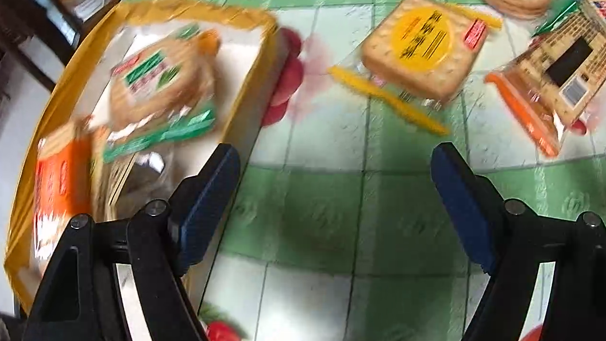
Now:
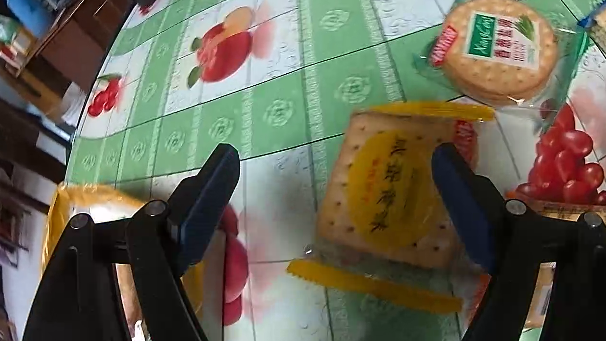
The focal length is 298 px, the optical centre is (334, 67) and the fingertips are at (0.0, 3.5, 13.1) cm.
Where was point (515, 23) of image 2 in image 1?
out of view
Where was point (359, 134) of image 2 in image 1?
[410, 3]
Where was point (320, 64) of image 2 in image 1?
out of view
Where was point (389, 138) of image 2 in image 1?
[430, 10]
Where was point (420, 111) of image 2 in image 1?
[454, 7]
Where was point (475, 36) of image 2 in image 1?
out of view
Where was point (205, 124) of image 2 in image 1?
out of view
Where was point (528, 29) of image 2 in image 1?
out of view
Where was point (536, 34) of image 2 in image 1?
out of view
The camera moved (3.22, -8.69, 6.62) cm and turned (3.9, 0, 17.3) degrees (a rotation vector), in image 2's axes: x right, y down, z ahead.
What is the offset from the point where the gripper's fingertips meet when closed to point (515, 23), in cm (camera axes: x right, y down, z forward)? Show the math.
Same point in image 1: out of view, so can't triangulate
Depth by eye ~ 15.1 cm
Right of the camera ~ 10.7 cm
Down from the camera ~ -2.6 cm
From the fingertips = (right, down, depth) - fingertips = (10.7, -2.6, 15.1) - (0.0, 3.5, 13.1) = (10.7, -6.1, 2.0) cm
If I closed now, would that point be between the fingertips? no
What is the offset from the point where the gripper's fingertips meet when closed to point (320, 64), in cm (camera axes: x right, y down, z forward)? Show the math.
Same point in image 1: out of view, so can't triangulate
Depth by eye ~ 20.6 cm
Right of the camera = (x - centre x) * depth / focal length = (320 - 334) * 20.6 / 298 = -1.0 cm
Down from the camera = (y - centre y) * depth / focal length = (64 - 67) * 20.6 / 298 = -0.2 cm
From the fingertips = (right, down, depth) - fingertips = (-1.0, -0.2, 20.6) - (0.0, 3.5, 13.1) = (-1.0, -3.7, 7.5) cm
If I closed now, would that point be between the fingertips? no
